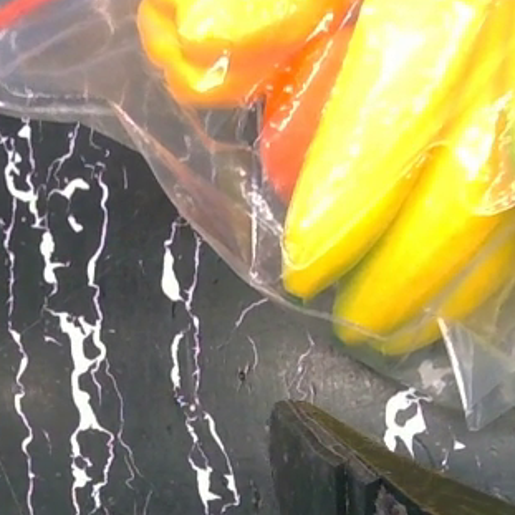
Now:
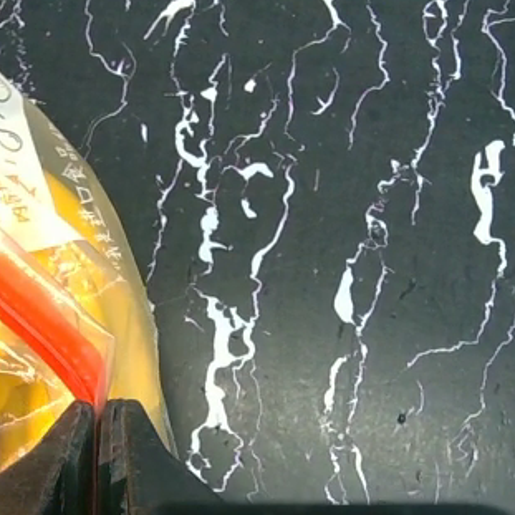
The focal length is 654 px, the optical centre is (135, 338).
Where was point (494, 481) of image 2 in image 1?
[336, 412]
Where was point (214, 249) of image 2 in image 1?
[55, 269]
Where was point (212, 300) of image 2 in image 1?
[63, 315]
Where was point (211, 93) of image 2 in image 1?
[26, 131]
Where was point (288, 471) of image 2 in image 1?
[155, 451]
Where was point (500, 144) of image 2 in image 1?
hidden
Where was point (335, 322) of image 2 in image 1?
[166, 303]
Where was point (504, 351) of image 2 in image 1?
hidden
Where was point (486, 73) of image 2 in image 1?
hidden
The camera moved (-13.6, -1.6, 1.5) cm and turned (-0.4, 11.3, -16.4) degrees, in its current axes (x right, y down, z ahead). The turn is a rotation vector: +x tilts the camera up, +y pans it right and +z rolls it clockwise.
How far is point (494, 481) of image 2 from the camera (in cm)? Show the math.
Match in image 1: (336, 412)
Lens distortion: small
Corrected for the turn = (336, 412) rotated by (0.4, -11.3, 16.4) degrees = (176, 439)
Parallax in x = 176 - 494 = -318 px
Pixels from centre = 176 - 135 = 41 px
Depth = (focal length * move right - pixels from centre * move ahead) / parallax = (654 * (-13.6) - 41 * 1.5) / (-318) = (-8894.4 - 61.5) / (-318) = -8955.9 / (-318) = 28.2 cm
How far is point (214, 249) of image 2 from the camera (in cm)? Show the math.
Match in image 1: (55, 269)
Lens distortion: small
Corrected for the turn = (55, 269) rotated by (0.4, -11.3, 16.4) degrees = (-54, 222)
Parallax in x = -54 - 214 = -268 px
Pixels from centre = -54 - 135 = -189 px
Depth = (focal length * move right - pixels from centre * move ahead) / parallax = (654 * (-13.6) - (-189) * 1.5) / (-268) = (-8894.4 - (-283.5)) / (-268) = -8610.9 / (-268) = 32.1 cm
